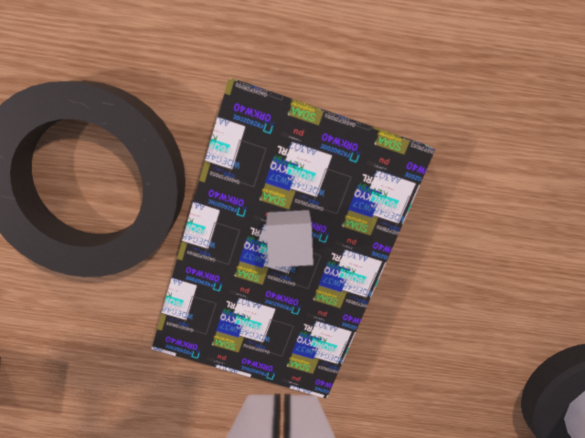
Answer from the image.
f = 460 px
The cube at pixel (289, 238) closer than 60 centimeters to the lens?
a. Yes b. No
a

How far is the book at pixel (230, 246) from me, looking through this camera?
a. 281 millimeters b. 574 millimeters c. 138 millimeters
a

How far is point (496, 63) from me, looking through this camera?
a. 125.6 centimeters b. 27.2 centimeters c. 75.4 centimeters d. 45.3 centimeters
b

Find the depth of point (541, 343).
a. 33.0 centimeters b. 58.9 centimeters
a

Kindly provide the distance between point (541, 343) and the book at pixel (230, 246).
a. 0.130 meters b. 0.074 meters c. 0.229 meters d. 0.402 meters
c

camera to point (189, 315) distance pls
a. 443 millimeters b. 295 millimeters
b

